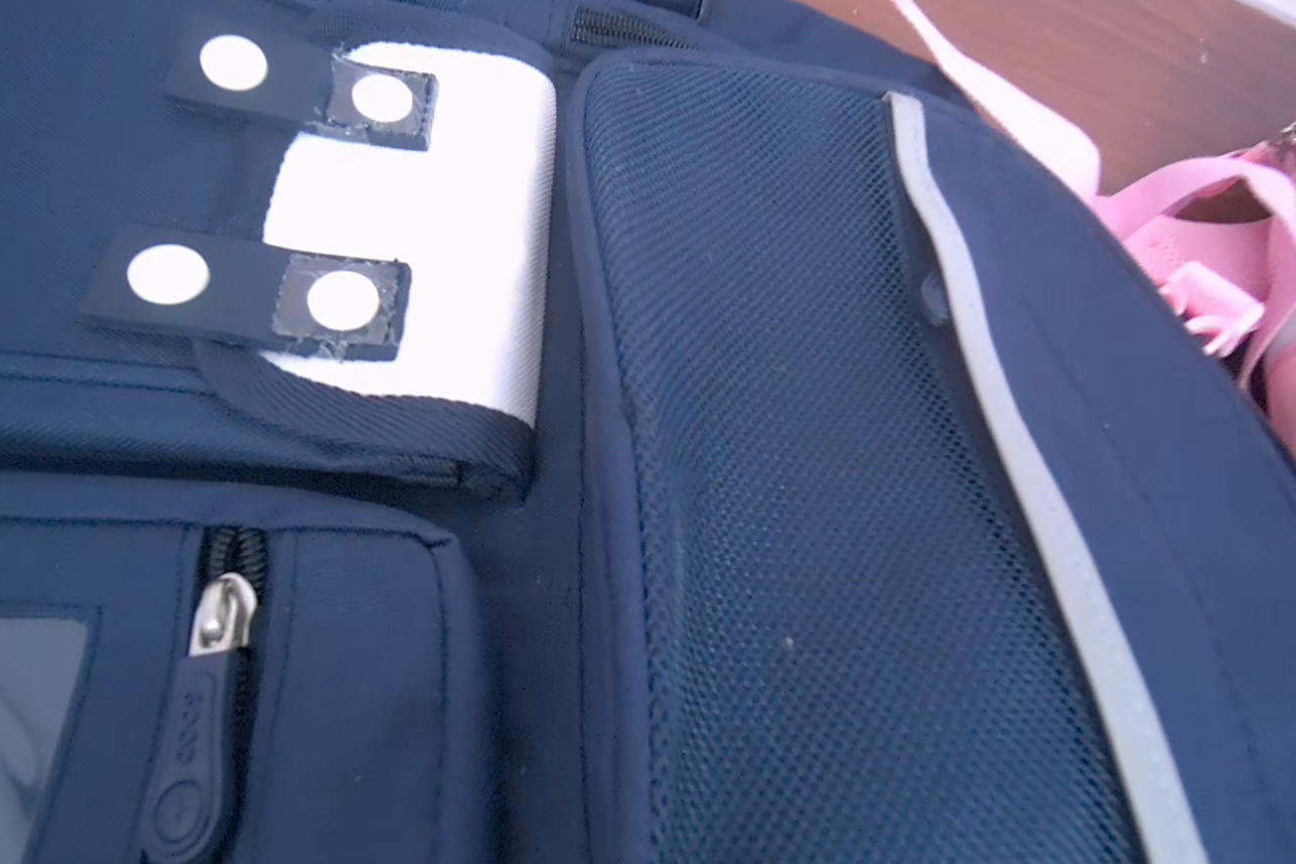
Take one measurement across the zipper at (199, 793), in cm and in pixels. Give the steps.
True size ≈ 1.5 cm
Edge pixels: (150, 784), (238, 801)
Size in pixels = √((238 − 150)² + (801 − 784)²) = 90 px
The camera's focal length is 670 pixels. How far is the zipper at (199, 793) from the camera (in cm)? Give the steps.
Depth = focal length × true size / size in pixels = 670 × 1.5 / 90 = 11.2 cm
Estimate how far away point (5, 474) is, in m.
0.127
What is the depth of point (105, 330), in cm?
13.9
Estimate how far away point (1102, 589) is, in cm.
11.5
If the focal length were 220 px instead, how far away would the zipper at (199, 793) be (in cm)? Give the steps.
Depth = focal length × true size / size in pixels = 220 × 1.5 / 90 = 3.7 cm
